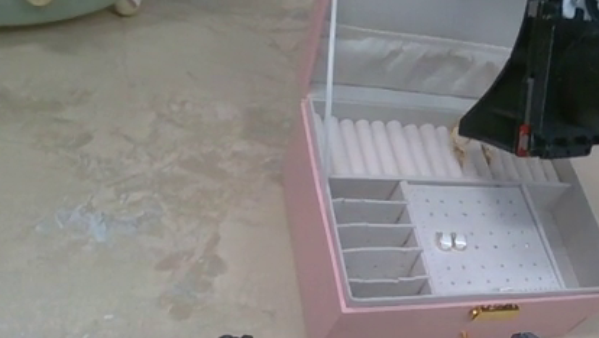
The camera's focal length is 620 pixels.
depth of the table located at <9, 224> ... 445 mm
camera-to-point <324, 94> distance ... 475 mm
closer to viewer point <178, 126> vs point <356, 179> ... Point <356, 179>
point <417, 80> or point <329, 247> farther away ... Point <417, 80>
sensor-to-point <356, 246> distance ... 420 mm
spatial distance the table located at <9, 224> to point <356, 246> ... 228 mm
